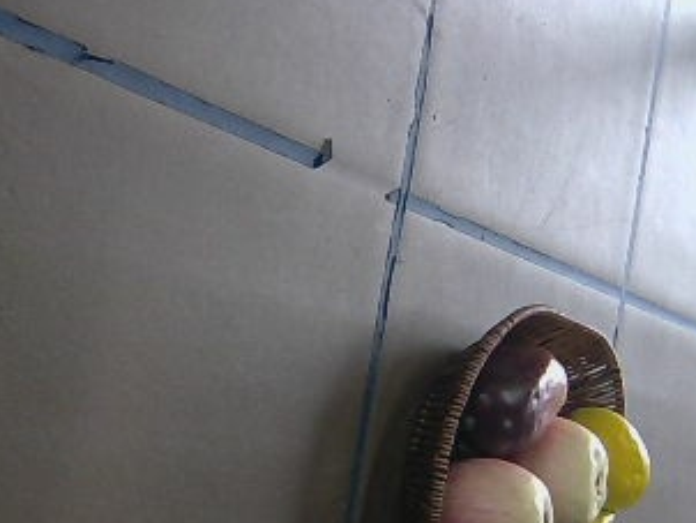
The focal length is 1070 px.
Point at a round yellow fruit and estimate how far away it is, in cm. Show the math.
Pixel: (630, 471)
Endpoints: (599, 408), (635, 503)
Size in the image = √((635 - 599)² + (503 - 408)²) = 102 px
Actual size ≈ 7.3 cm
Distance from the camera = focal length × actual size / size in the image = 1070 × 7.3 / 102 = 76.6 cm
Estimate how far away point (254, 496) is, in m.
0.558
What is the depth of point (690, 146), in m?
1.049
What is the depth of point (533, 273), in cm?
79.6
